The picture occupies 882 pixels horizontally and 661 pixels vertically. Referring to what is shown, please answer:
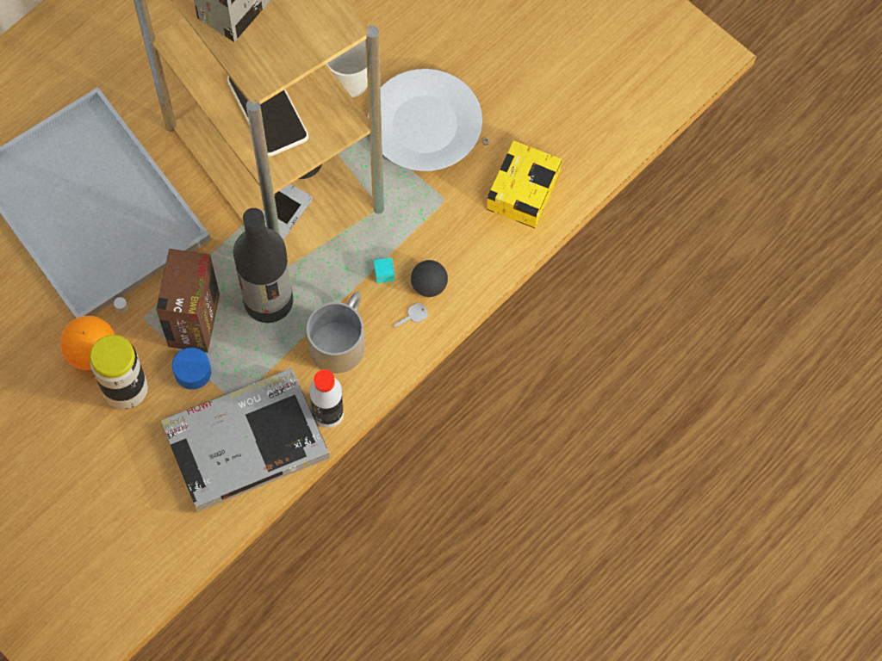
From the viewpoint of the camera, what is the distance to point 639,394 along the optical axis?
3.857 m

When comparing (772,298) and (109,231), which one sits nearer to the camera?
(109,231)

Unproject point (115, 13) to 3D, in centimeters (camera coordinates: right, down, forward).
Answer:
(-52.6, -51.4, 313.5)

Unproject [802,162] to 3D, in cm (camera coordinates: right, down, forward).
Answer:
(75.5, -35.2, 405.0)

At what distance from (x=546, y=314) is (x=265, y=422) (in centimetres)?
117.4

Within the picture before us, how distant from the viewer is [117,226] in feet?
9.824

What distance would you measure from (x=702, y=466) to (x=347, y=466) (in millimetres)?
696

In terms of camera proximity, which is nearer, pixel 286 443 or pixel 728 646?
pixel 286 443

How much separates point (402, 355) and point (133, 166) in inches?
20.72

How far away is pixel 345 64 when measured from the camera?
121.88 inches

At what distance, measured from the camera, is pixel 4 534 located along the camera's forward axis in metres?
2.817

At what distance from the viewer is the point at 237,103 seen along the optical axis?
276.8 cm

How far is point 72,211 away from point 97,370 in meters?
0.355

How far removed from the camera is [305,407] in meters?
2.864

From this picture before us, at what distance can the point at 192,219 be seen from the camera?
2991 millimetres

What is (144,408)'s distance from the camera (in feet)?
9.483

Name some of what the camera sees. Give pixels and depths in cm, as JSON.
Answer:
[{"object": "card", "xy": [289, 207], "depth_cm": 300.2}, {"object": "box", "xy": [524, 184], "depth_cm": 297.4}]

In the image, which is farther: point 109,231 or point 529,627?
point 529,627
